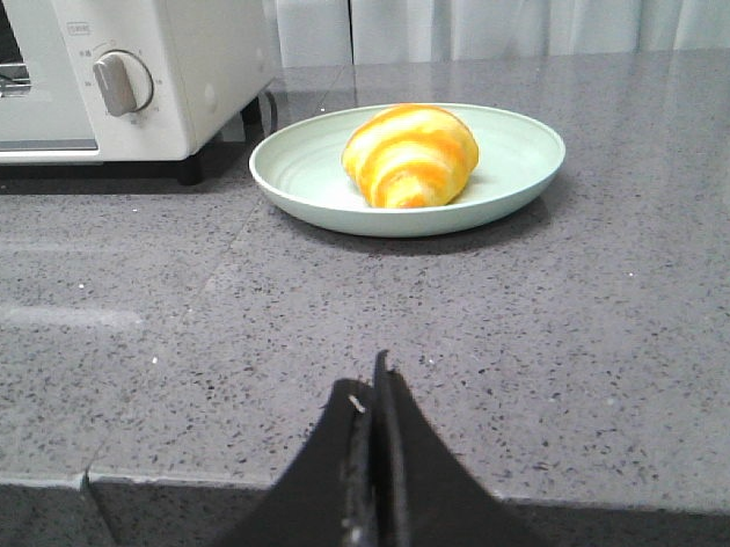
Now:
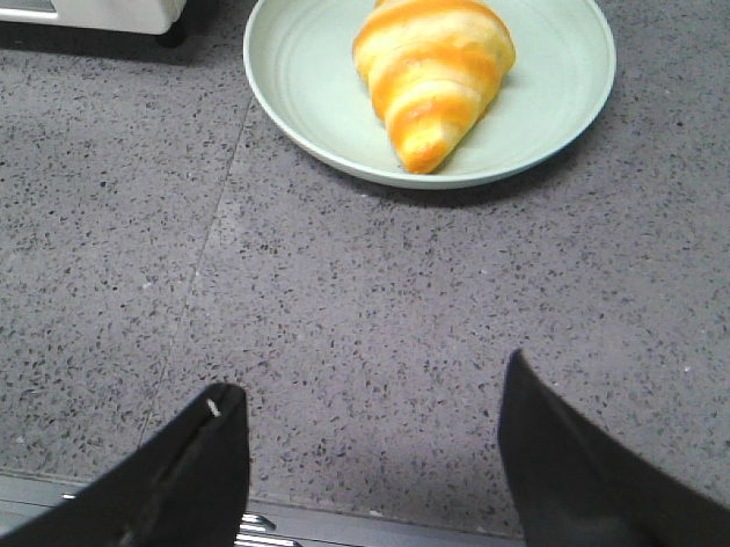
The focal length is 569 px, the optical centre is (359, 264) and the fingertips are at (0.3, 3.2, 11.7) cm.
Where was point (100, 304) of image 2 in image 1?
[89, 337]
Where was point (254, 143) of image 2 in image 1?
[255, 229]
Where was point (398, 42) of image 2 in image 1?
[377, 135]
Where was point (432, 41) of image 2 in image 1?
[406, 130]
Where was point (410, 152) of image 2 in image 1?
[393, 205]
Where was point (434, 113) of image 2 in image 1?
[412, 175]
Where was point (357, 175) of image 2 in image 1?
[346, 230]
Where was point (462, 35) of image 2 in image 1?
[430, 125]
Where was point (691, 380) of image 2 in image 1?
[706, 353]
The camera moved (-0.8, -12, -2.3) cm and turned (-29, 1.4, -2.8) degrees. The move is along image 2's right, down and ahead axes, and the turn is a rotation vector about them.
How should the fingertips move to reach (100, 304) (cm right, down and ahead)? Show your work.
In image 1: (89, 337)
Lens distortion: small
With the camera's turn undone = (89, 337) rotated by (29, -1.4, 2.8) degrees = (55, 21)
Disparity in y = 21 − 304 = -283 px
Pixels from centre = 21 − 264 = -243 px
Depth = (focal length × move down − pixels from centre × move ahead) / disparity = (569 × (-12) − (-243) × (-2.3)) / (-283) = (-6828 − 558.9) / (-283) = -7386.9 / (-283) = 26.1 cm
Right of the camera = (x − centre x) × depth / focal length = (100 − 359) × 26.1 / 569 = -11.9 cm
Down from the camera = (y − centre y) × depth / focal length = (304 − 264) × 26.1 / 569 = 1.8 cm
Offset = (right, down, depth) − fingertips = (-11.9, 1.8, 26.1) − (0.3, 3.2, 11.7) = (-12.2, -1.4, 14.4) cm
Is that point where the fingertips would close? no
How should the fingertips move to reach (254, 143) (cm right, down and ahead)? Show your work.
In image 1: (255, 229)
Lens distortion: small
With the camera's turn undone = (255, 229) rotated by (29, -1.4, 2.8) degrees = (230, -107)
Disparity in y = -107 − 143 = -250 px
Pixels from centre = -107 − 264 = -371 px
Depth = (focal length × move down − pixels from centre × move ahead) / disparity = (569 × (-12) − (-371) × (-2.3)) / (-250) = (-6828 − 853.3) / (-250) = -7681.3 / (-250) = 30.7 cm
Right of the camera = (x − centre x) × depth / focal length = (254 − 359) × 30.7 / 569 = -5.7 cm
Down from the camera = (y − centre y) × depth / focal length = (143 − 264) × 30.7 / 569 = -6.5 cm
Offset = (right, down, depth) − fingertips = (-5.7, -6.5, 30.7) − (0.3, 3.2, 11.7) = (-6.0, -9.7, 19.0) cm
Is that point where the fingertips would close? no
